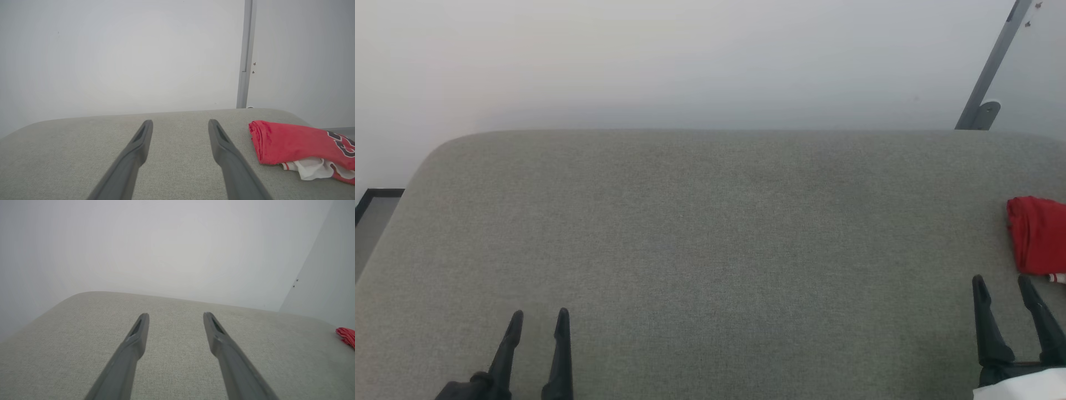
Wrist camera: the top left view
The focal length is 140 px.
pixel (257,57) camera distance ... 65 centimeters
sensor-to-pixel (50,148) distance ... 35 centimeters
the garment located at (293,143) distance from lens ... 25 centimeters
camera range to pixel (44,141) ... 39 centimeters
